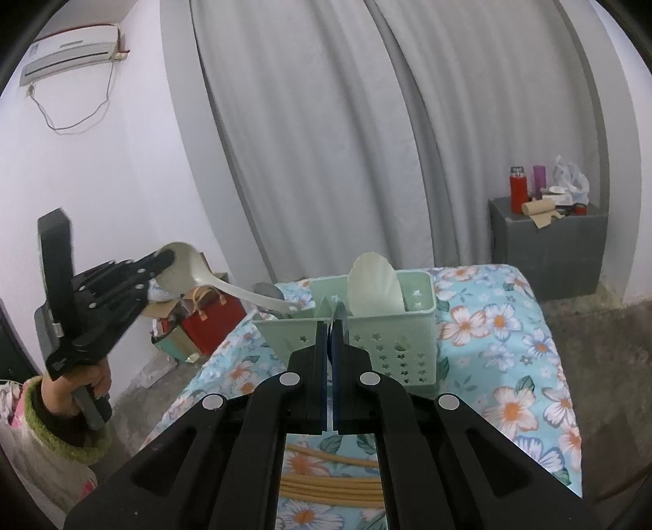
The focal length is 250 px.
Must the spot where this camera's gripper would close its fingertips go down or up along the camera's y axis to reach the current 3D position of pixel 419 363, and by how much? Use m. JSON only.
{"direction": "down", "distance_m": 0.052}

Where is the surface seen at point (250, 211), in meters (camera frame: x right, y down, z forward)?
(-0.500, -0.357, 1.464)

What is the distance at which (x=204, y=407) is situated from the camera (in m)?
0.06

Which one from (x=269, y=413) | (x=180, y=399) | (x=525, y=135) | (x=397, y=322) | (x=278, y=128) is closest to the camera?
(x=269, y=413)

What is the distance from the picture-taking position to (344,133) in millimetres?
1018

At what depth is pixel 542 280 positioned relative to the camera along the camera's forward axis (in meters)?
0.74

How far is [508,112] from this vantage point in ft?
2.28

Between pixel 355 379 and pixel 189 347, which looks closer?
pixel 355 379

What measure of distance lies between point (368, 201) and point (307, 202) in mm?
328

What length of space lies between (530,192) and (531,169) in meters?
0.10

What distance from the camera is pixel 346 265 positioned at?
136.4cm

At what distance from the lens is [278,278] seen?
1.65m

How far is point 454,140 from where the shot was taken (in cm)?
80.6

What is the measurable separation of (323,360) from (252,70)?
1477 millimetres

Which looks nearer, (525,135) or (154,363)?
(525,135)

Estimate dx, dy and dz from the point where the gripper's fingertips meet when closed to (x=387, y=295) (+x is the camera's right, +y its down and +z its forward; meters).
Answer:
(0.049, -0.013, 0.090)

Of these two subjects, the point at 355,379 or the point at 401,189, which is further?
the point at 401,189

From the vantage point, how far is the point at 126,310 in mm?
159

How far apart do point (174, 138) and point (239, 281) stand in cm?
90.7

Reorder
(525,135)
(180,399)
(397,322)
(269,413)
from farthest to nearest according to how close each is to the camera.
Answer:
(525,135) > (180,399) > (397,322) > (269,413)

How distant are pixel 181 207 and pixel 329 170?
860mm

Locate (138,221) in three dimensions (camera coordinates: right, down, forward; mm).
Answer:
(-1265, -312, 1257)

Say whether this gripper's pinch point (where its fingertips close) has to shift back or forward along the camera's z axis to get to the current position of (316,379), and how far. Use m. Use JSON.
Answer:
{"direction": "back", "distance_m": 0.048}

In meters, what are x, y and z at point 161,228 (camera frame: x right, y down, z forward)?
(-1.097, -0.266, 1.335)

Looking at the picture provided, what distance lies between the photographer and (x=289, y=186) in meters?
1.26

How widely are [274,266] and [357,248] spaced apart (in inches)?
23.66

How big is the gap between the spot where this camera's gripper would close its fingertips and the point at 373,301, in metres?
0.10
